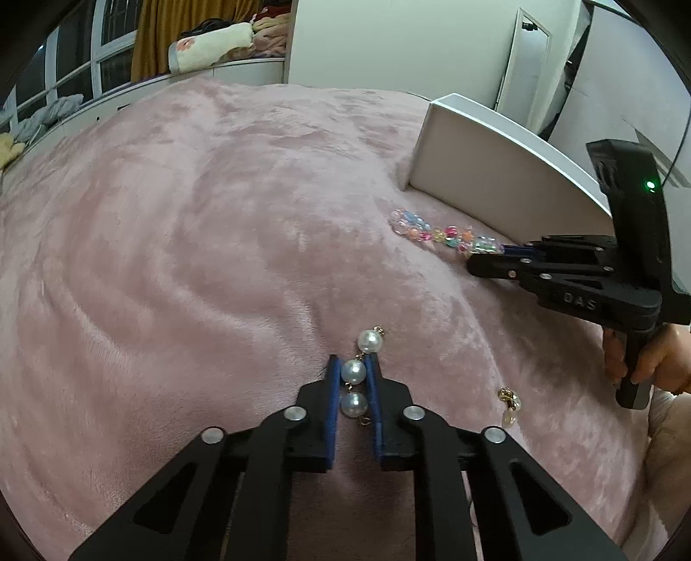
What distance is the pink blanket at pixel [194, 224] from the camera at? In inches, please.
about 5.5 inches

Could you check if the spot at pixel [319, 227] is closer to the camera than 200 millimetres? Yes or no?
yes

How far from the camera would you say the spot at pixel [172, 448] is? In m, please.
about 0.073 metres

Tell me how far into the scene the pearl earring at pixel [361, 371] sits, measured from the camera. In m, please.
about 0.107 metres

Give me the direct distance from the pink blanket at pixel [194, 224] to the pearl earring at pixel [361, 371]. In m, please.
about 0.131 metres

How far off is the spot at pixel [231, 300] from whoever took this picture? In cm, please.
about 11.6 centimetres

